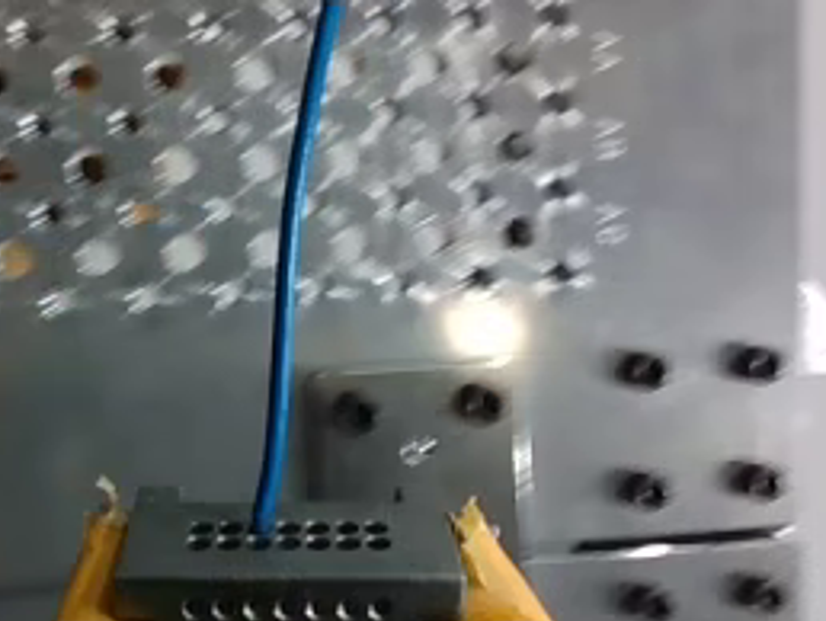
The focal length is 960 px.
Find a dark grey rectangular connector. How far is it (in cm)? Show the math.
Location: (350, 580)
Edge pixels: (120, 568), (459, 568)
Apparent size = 459 - 120 = 339 px
Real size: about 4.0 cm
Depth = focal length * real size / apparent size = 960 * 4.0 / 339 = 11.3 cm
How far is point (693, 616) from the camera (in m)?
0.249
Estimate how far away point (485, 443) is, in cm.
23.2
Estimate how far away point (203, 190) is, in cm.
22.3
